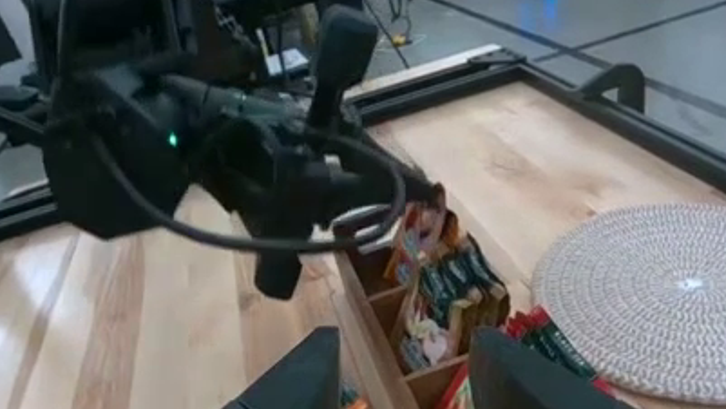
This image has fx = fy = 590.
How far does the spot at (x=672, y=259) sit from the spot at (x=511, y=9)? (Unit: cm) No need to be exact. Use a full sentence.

From the spot at (x=511, y=9) to the spot at (x=672, y=259) it is 424 cm.

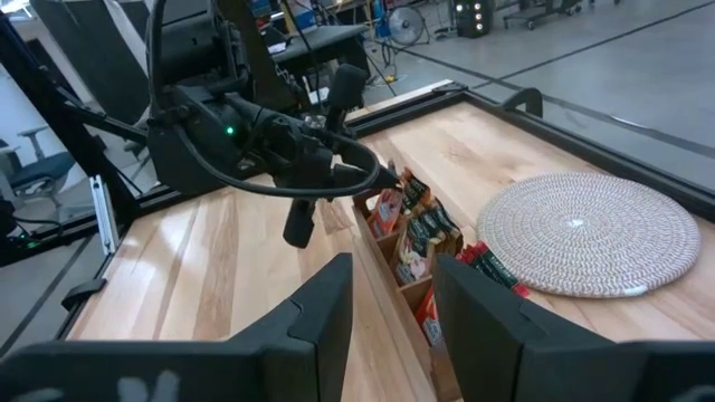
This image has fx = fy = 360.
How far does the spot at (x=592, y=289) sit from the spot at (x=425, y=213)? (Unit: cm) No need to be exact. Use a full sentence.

From the spot at (x=425, y=213) to the spot at (x=592, y=289) it is 16 cm.

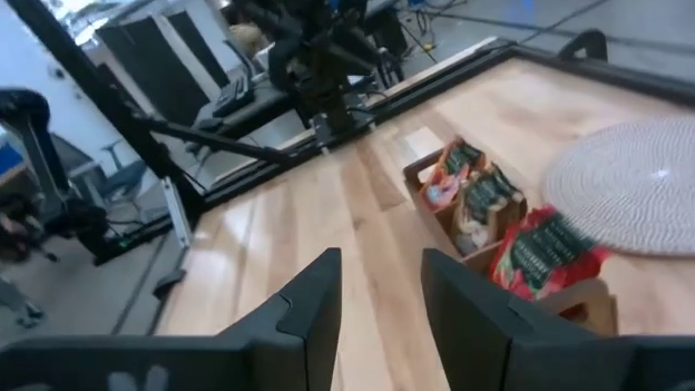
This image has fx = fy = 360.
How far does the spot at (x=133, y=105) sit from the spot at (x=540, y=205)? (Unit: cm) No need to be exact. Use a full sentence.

From the spot at (x=540, y=205) to the spot at (x=133, y=105) it is 69 cm.

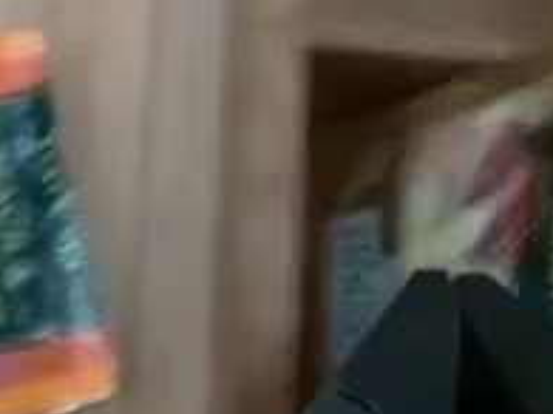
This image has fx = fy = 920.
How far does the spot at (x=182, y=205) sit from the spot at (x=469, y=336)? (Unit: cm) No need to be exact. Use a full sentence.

From the spot at (x=469, y=336) to the spot at (x=182, y=205) it is 9 cm.

